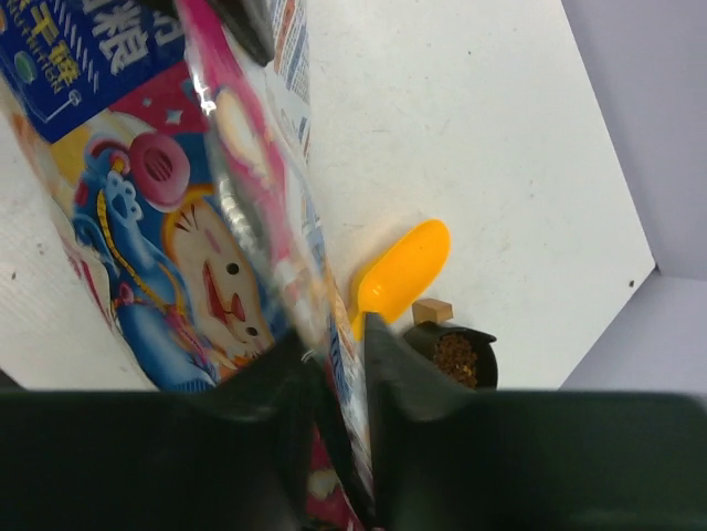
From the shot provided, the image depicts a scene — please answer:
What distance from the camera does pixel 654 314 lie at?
2.209 feet

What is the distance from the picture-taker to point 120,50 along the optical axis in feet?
0.50

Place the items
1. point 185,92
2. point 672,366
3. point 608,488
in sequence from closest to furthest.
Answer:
1. point 608,488
2. point 185,92
3. point 672,366

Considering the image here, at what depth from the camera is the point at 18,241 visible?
314mm

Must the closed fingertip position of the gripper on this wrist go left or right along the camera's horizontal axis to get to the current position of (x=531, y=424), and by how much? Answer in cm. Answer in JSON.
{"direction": "right", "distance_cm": 1.6}

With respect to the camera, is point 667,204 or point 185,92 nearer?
point 185,92

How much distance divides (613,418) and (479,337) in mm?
439

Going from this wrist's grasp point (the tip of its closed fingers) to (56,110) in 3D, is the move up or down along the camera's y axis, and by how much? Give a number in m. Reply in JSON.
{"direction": "up", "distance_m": 0.083}

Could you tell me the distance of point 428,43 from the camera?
0.46m

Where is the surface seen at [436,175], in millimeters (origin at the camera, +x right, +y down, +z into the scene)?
(95, -98, 480)

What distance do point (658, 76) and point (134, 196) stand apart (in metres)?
0.61

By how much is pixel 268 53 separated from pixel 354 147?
0.32 metres

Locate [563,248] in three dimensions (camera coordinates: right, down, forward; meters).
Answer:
(0.290, -0.021, 0.590)

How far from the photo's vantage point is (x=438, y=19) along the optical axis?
0.46 metres

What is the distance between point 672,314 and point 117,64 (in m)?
0.78

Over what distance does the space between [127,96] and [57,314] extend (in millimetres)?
245

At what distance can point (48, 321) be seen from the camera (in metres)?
0.33

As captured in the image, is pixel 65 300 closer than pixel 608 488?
No

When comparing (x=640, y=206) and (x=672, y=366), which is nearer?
(x=672, y=366)

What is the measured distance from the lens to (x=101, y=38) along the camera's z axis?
15.4 centimetres

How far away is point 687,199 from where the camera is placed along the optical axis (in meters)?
0.60

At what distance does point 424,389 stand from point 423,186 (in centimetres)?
41.4

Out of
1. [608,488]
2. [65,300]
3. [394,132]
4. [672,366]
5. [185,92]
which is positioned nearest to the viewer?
[608,488]

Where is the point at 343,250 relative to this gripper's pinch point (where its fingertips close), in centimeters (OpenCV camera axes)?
(-0.5, -3.2, 28.7)

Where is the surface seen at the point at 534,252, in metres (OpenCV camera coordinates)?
(0.238, -0.015, 0.565)

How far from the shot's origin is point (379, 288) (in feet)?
1.37

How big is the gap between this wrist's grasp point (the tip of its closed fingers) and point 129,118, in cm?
11.0
